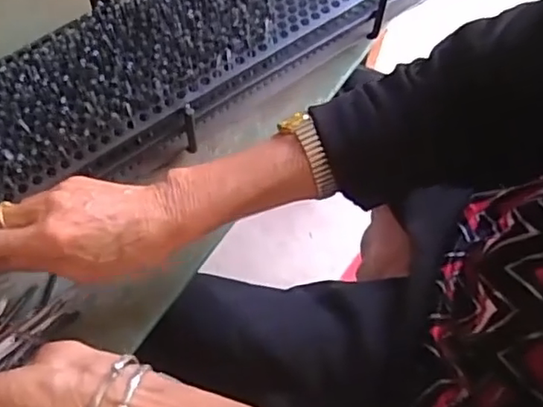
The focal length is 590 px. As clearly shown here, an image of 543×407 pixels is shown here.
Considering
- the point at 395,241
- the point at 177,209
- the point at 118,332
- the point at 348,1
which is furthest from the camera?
the point at 395,241

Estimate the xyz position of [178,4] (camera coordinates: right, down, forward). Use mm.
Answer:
(-81, -173, 496)

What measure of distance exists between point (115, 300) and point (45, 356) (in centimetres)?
7.9

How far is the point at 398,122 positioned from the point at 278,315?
24.6 cm

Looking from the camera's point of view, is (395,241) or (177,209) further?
(395,241)

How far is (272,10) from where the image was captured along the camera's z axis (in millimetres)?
498

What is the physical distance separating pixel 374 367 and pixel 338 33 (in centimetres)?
29.1

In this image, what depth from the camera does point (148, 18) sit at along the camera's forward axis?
488mm

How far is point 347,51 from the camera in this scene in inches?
22.38

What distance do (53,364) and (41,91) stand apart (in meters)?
0.213

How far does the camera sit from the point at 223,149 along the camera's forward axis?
53.8 centimetres

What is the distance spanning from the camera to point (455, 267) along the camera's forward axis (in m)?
0.519

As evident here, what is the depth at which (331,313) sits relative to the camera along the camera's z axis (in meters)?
0.565

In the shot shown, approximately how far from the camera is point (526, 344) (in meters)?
0.410

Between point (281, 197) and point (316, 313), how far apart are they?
185 millimetres

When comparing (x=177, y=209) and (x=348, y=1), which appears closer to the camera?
(x=177, y=209)

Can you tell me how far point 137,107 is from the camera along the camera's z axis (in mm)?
457

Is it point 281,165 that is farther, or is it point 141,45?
point 141,45

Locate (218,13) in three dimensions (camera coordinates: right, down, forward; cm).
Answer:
(-4.5, -16.2, 49.1)

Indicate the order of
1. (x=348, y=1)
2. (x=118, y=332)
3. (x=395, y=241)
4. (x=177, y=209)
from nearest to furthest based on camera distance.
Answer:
(x=177, y=209), (x=118, y=332), (x=348, y=1), (x=395, y=241)

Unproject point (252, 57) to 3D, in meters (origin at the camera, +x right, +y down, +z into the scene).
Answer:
(-0.017, -0.123, 0.489)

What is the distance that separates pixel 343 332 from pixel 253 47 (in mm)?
260

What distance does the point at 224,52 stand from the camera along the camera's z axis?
481mm
